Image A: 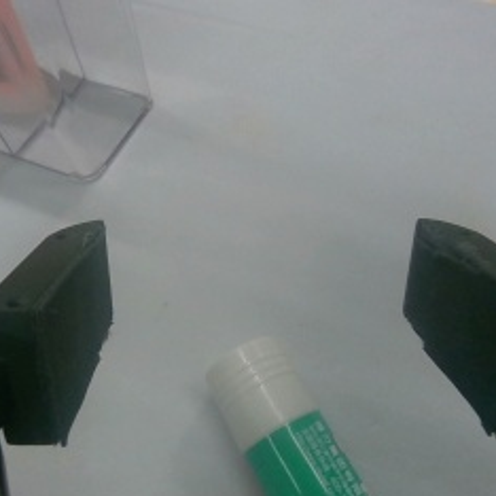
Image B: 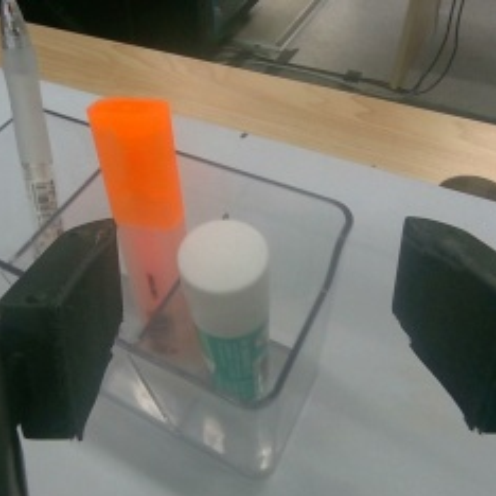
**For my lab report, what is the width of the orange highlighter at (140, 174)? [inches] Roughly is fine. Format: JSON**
{"result_in": 1}

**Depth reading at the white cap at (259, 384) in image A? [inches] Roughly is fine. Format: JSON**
{"result_in": 5}

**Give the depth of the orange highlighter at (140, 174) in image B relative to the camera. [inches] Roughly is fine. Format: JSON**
{"result_in": 6}

